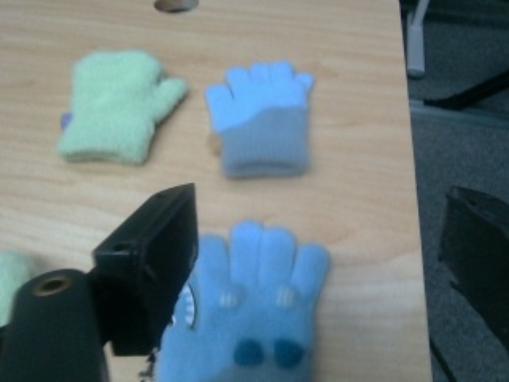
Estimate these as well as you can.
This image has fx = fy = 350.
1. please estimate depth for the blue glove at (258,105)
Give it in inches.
The blue glove at (258,105) sits about 10.4 in away.
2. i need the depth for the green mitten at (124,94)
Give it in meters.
The depth is 0.253 m.
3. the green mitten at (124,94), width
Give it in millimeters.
68 mm, roughly.
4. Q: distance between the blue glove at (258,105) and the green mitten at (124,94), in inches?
Around 3.9 in.
